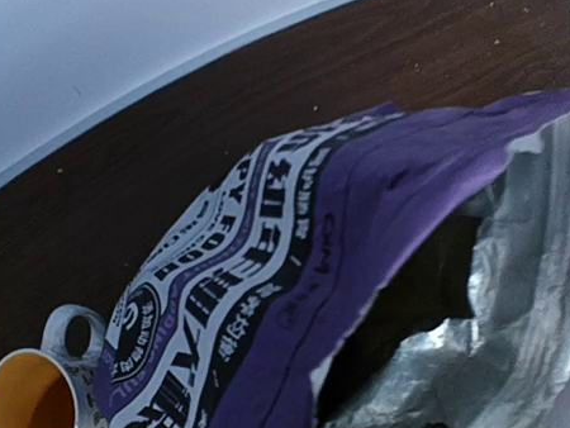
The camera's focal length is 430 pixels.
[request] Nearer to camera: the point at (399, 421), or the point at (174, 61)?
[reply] The point at (399, 421)
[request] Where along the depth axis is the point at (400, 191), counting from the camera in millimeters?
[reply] 115 mm
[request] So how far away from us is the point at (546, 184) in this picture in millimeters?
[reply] 137 mm
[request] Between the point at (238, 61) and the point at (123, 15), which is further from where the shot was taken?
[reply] The point at (238, 61)
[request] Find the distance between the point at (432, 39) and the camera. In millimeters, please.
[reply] 504 mm
